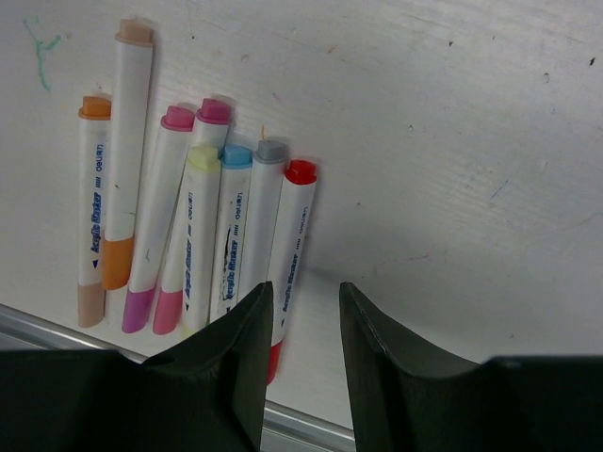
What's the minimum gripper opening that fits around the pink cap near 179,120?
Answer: Roughly 1.1 centimetres.
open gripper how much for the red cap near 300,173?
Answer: It measures about 1.1 centimetres.
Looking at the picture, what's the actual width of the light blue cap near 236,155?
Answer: My estimate is 1.1 centimetres.
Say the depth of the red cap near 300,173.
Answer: I'd say 14.3 centimetres.
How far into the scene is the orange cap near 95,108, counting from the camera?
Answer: I'd estimate 14.6 centimetres.
